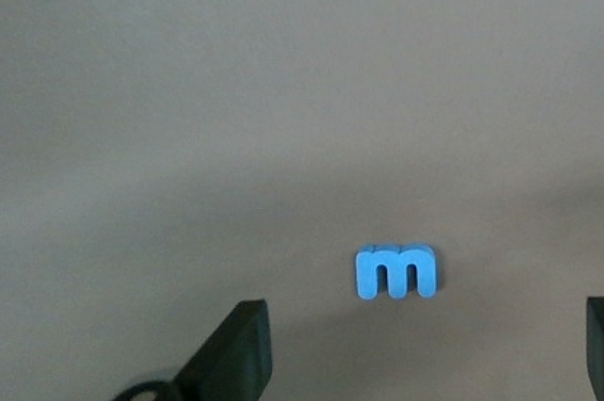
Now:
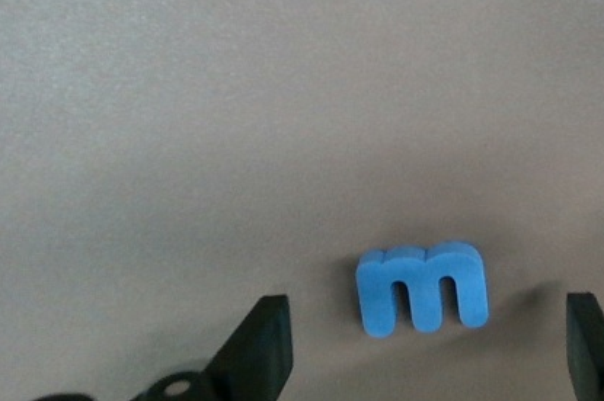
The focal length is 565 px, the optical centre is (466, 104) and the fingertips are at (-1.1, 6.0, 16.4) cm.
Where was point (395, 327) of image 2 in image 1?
[377, 293]
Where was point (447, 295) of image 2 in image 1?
[411, 276]
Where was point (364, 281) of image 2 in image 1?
[361, 261]
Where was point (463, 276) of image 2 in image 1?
[423, 265]
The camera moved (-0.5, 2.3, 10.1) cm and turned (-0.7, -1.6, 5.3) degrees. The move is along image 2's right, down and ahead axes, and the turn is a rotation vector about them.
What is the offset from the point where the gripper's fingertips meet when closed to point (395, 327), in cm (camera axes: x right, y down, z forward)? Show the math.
In image 1: (377, 293)
Lens distortion: small
With the camera's turn undone = (377, 293) rotated by (0.7, 1.6, -5.3) degrees = (411, 291)
Disparity in y = 291 − 327 = -36 px
Pixels from centre = 291 − 104 = 187 px
Depth = (focal length × move down − pixels from centre × move ahead) / disparity = (565 × 2.3 − 187 × 10.1) / (-36) = (1299.5 − 1888.7) / (-36) = -589.2 / (-36) = 16.4 cm
Right of the camera = (x − centre x) × depth / focal length = (395 − 466) × 16.4 / 565 = -2.1 cm
Down from the camera = (y − centre y) × depth / focal length = (327 − 104) × 16.4 / 565 = 6.5 cm
Offset = (right, down, depth) − fingertips = (-2.1, 6.5, 16.4) − (-1.1, 6.0, 16.4) = (-1.0, 0.5, 0.0) cm
Between the fingers? yes
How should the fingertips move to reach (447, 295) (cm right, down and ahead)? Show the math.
In image 1: (411, 276)
Lens distortion: small
With the camera's turn undone = (411, 276) rotated by (0.7, 1.6, -5.3) degrees = (443, 272)
Disparity in y = 272 − 295 = -23 px
Pixels from centre = 272 − 104 = 168 px
Depth = (focal length × move down − pixels from centre × move ahead) / disparity = (565 × 2.3 − 168 × 10.1) / (-23) = (1299.5 − 1696.8) / (-23) = -397.3 / (-23) = 17.3 cm
Right of the camera = (x − centre x) × depth / focal length = (447 − 466) × 17.3 / 565 = -0.6 cm
Down from the camera = (y − centre y) × depth / focal length = (295 − 104) × 17.3 / 565 = 5.8 cm
Offset = (right, down, depth) − fingertips = (-0.6, 5.8, 17.3) − (-1.1, 6.0, 16.4) = (0.5, -0.2, 0.9) cm
Between the fingers? maybe
